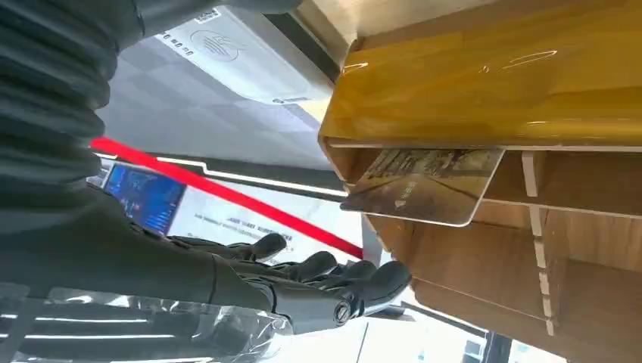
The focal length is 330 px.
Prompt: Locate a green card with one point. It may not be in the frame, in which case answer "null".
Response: null

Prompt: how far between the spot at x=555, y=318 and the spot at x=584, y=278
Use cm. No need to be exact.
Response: That's roughly 3 centimeters.

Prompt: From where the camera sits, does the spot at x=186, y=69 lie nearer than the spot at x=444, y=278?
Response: no

